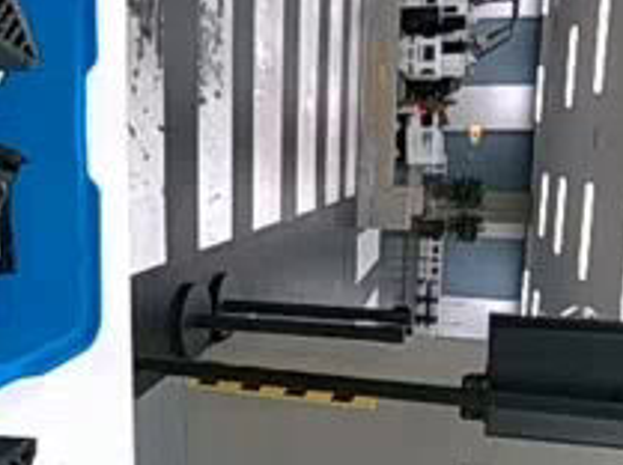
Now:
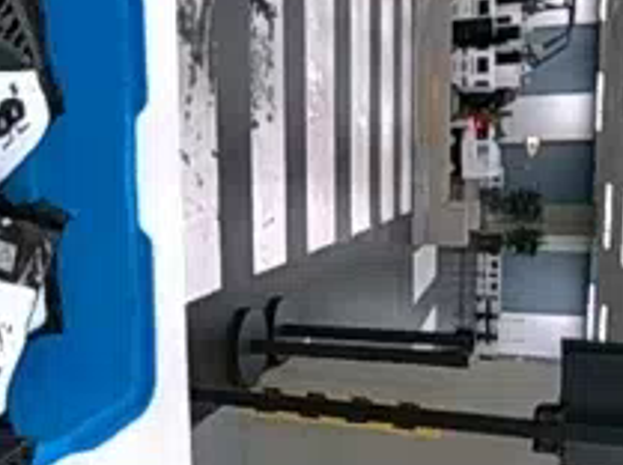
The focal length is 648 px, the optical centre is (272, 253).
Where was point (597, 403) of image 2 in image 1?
[519, 372]
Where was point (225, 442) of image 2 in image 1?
[168, 413]
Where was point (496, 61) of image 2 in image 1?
[442, 49]
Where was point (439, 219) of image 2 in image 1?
[383, 203]
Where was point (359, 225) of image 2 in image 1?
[304, 205]
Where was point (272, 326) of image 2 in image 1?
[216, 301]
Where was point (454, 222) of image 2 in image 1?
[398, 206]
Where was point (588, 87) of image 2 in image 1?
[529, 79]
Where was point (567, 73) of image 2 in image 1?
[510, 64]
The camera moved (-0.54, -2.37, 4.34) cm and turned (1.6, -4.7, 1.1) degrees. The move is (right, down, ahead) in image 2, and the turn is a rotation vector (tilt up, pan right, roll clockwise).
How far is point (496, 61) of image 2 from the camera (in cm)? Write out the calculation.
Same point in image 1: (442, 49)
Lens distortion: small
Corrected for the turn = (442, 49) rotated by (-1.6, 4.7, -1.1) degrees = (495, 60)
Parallax in x = 495 - 496 = -1 px, too small to triangulate
Depth by eye ≈ 909.0 cm
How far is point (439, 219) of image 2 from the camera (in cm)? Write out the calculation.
Same point in image 1: (383, 203)
Lens distortion: small
Corrected for the turn = (383, 203) rotated by (-1.6, 4.7, -1.1) degrees = (438, 218)
Parallax in x = 438 - 439 = -1 px, too small to triangulate
Depth by eye ≈ 709.7 cm
